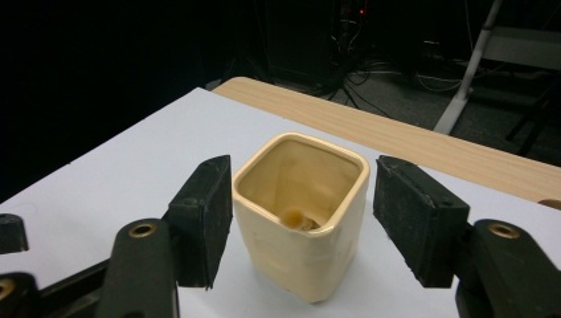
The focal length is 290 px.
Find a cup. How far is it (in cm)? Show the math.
Position in the image: (301, 182)
Endpoints: (270, 277), (322, 141)
Span in the image = √((322 − 270)² + (277 − 141)²) = 146 px
True span ≈ 12.1 cm
Depth = focal length × true span ÷ span in the image = 290 × 12.1 ÷ 146 = 24.0 cm
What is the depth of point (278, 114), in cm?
49.1
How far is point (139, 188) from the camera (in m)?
0.361
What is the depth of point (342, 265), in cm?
22.5
